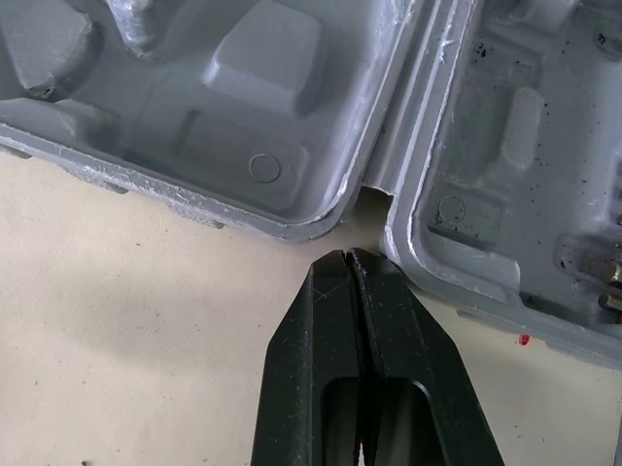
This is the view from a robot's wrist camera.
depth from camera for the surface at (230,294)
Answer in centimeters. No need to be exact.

10 cm

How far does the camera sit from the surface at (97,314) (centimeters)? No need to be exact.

9 cm

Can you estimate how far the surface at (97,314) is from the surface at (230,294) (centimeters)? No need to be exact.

3 cm

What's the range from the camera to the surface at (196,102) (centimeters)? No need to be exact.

10 cm

